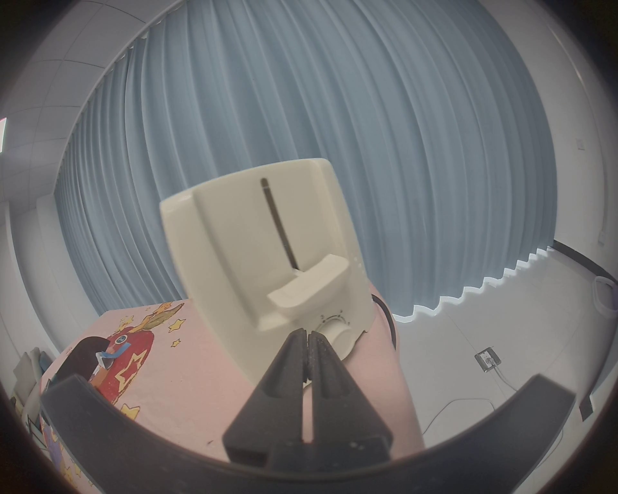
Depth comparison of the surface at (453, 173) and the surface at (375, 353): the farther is the surface at (453, 173).
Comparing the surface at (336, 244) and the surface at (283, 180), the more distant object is the surface at (336, 244).
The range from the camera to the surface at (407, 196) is 70.8 centimeters.
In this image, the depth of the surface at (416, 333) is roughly 82.5 centimeters.
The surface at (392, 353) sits 11.8 centimeters from the camera.
